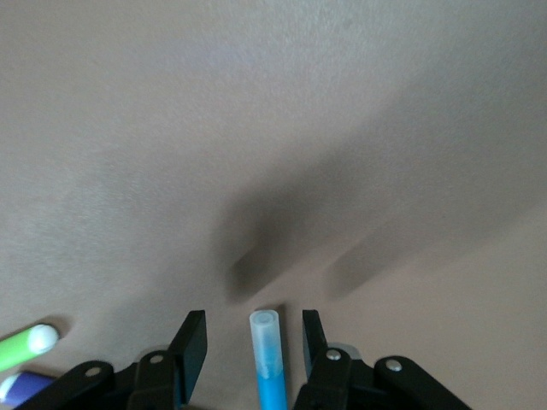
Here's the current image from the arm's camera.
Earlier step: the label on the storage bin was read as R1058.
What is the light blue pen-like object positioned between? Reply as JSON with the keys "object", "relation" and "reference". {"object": "light blue marker", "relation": "between", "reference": "the two black gripper fingers"}
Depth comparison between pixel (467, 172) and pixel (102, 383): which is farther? pixel (467, 172)
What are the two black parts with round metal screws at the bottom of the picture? The robot gripper's fingers
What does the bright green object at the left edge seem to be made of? It seems to be made of plastic.
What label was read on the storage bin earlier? R1058
